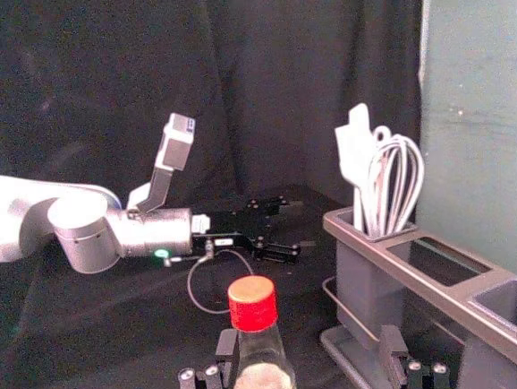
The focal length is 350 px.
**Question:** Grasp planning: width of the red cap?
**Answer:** 2.8 cm

